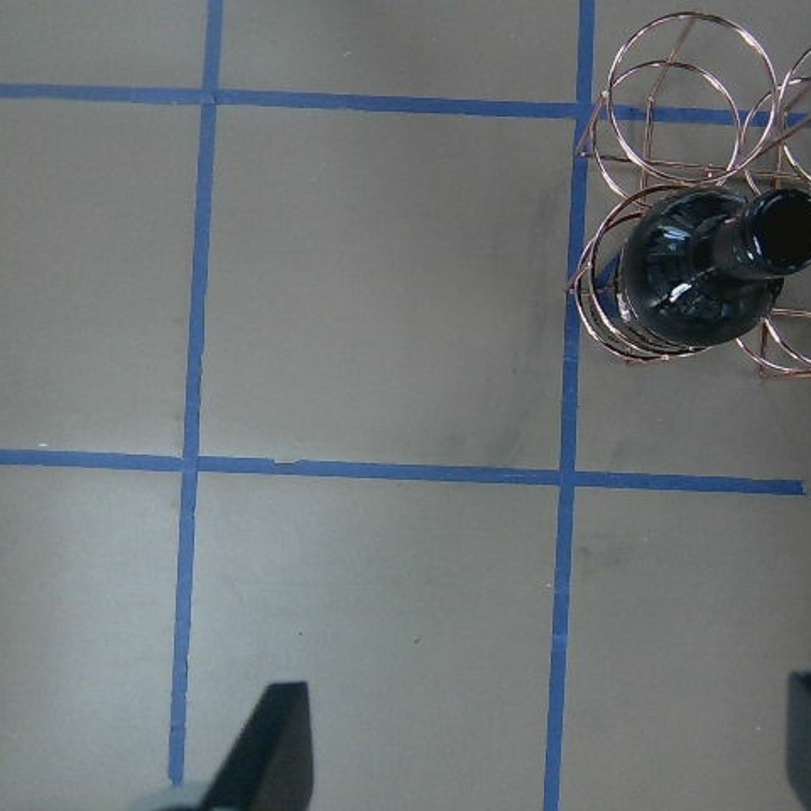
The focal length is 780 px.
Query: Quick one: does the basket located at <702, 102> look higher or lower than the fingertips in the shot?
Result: higher
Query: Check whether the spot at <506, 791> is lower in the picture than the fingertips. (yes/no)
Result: yes
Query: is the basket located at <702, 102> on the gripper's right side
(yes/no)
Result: yes
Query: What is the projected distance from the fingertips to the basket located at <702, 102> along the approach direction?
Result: 36.7 cm
